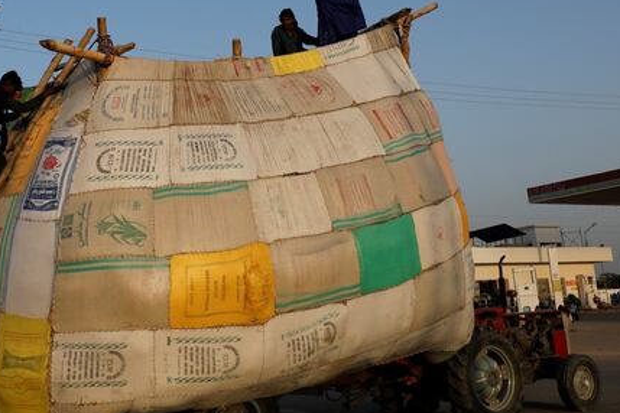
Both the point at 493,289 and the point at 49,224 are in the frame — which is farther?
the point at 493,289

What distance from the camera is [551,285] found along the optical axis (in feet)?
171

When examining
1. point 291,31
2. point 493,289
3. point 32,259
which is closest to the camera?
point 32,259

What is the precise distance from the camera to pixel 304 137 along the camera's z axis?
6556mm

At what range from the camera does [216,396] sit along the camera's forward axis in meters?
6.02

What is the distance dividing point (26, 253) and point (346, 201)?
263 cm

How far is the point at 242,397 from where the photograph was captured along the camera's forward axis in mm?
6227

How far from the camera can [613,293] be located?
6074 cm

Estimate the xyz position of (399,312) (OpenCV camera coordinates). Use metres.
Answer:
(0.75, 0.90, 6.80)

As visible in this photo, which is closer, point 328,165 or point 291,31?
point 328,165

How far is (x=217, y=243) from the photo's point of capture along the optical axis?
5.87 metres

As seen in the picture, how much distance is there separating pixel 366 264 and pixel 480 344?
11.2ft

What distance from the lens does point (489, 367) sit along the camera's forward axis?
378 inches

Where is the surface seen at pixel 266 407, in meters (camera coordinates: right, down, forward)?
(-0.41, 1.82, 7.12)

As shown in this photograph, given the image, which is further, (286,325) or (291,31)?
(291,31)

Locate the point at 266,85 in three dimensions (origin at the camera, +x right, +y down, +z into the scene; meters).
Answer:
(-0.39, -1.09, 6.82)

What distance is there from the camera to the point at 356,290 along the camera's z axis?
21.0 ft

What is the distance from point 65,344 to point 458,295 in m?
3.72

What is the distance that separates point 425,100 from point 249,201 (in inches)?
104

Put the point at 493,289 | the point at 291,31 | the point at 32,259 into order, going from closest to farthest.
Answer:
the point at 32,259, the point at 291,31, the point at 493,289

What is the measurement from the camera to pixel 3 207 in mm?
6213

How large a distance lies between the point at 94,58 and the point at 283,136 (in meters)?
1.76

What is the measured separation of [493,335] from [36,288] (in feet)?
19.1
